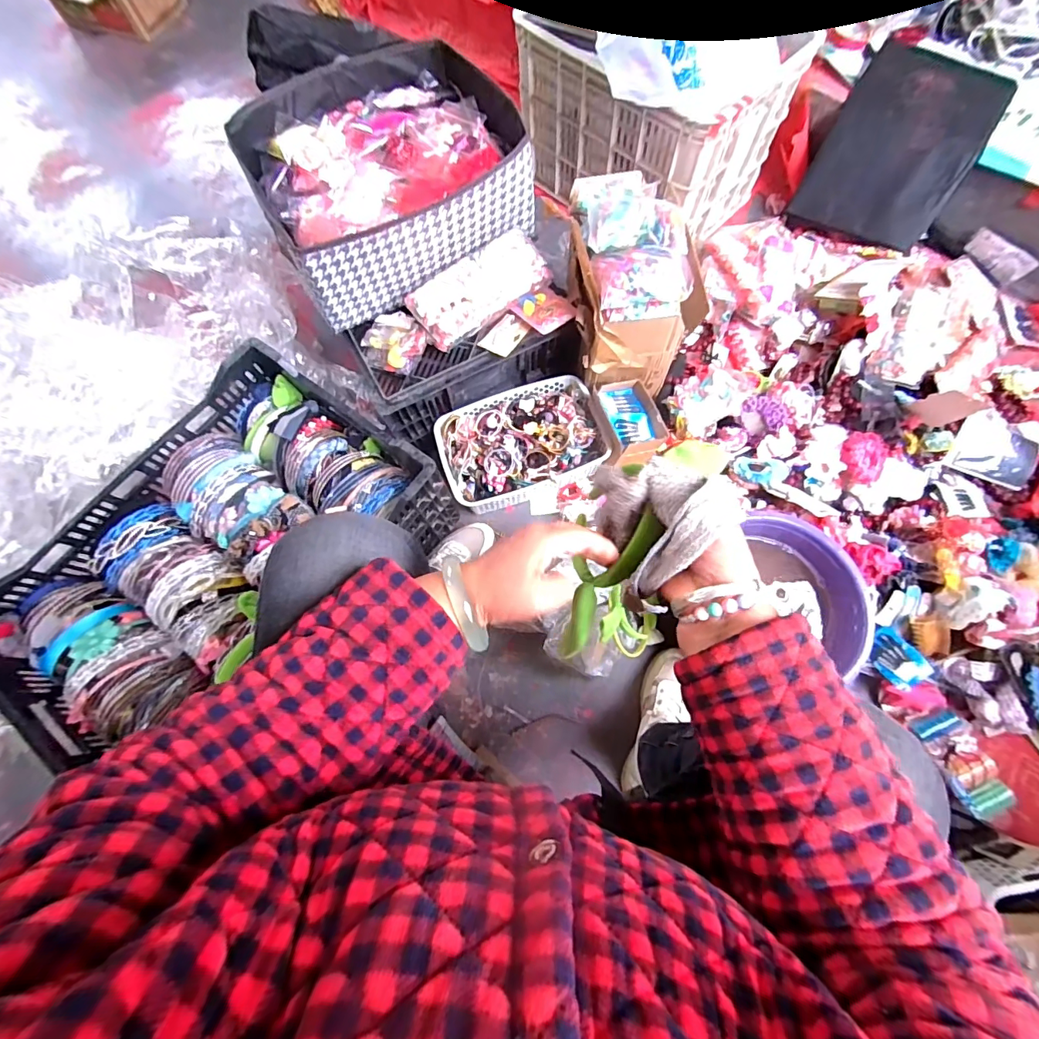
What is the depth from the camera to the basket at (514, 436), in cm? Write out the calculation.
Opposite edges: (445, 478), (601, 415)
Physical size across the line of sight ≈ 31.4 cm
Apparent size = √((601 - 445)² + (478 - 415)²) = 168 px
Focal length ≈ 450 px
Depth = focal length × physical size / apparent size = 450 × 31.4 / 168 = 84.1 cm
